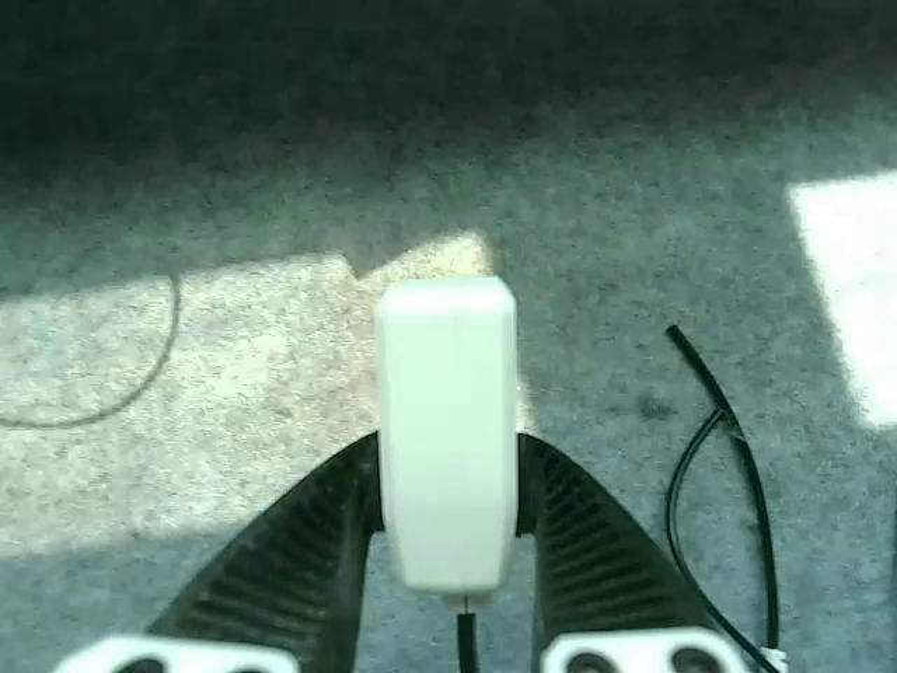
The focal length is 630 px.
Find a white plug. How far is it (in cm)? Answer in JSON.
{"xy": [450, 377], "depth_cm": 10.8}
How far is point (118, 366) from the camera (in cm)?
25.0
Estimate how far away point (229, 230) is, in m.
0.263
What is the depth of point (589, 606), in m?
0.085
